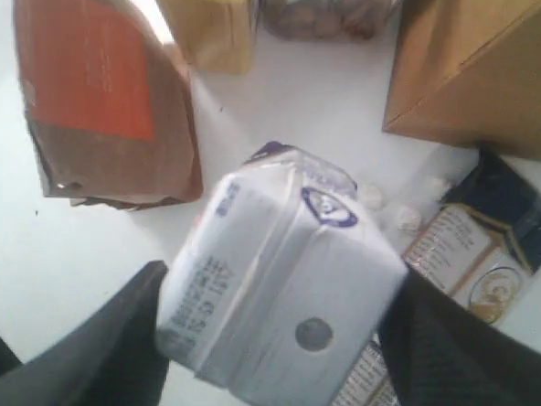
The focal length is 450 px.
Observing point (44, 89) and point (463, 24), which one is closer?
point (44, 89)

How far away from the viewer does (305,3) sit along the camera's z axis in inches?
11.23

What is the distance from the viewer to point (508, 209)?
1.087 feet

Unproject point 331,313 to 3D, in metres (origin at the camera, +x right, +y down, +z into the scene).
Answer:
(0.012, 0.022, 0.093)

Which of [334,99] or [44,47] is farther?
[334,99]

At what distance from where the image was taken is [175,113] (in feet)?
1.003

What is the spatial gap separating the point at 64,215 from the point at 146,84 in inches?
5.72

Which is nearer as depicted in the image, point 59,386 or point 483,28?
point 59,386

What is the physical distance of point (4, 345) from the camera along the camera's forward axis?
1.116ft

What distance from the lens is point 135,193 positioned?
239 millimetres

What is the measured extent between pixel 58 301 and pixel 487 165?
0.337 m

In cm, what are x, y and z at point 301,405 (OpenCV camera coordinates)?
(0.6, 4.2, 9.6)

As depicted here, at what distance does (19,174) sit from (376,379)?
0.306 metres

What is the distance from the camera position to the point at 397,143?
0.355 metres

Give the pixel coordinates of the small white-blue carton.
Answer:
(284, 285)

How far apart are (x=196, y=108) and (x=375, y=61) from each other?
0.146 metres

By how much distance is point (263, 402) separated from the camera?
96mm

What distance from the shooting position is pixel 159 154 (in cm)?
27.0
